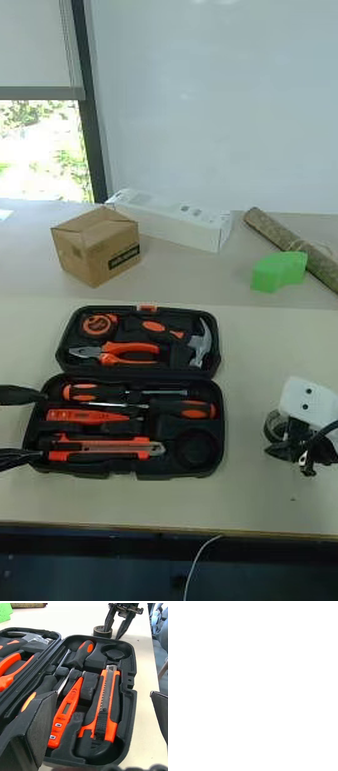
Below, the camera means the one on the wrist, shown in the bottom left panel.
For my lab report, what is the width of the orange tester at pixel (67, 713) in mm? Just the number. 19
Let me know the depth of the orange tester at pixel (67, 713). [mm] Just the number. 164
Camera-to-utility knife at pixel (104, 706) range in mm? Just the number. 171
